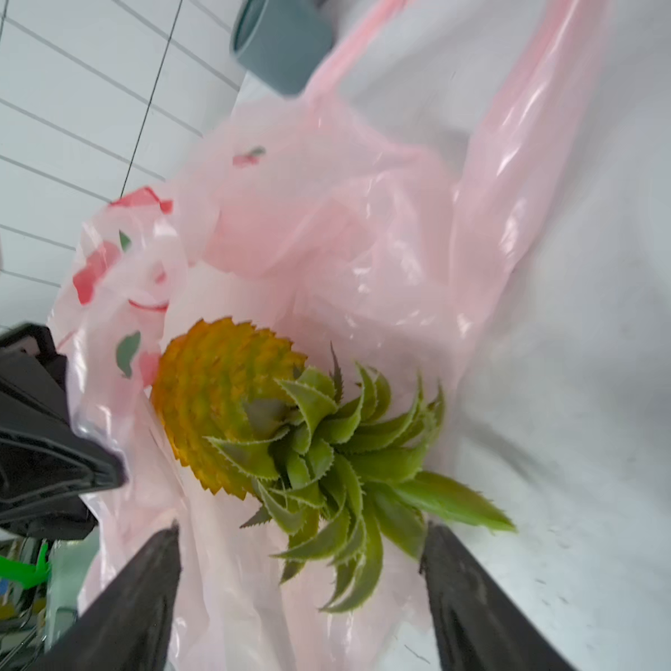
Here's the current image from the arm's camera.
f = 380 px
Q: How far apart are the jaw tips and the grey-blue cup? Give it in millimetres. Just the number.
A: 375
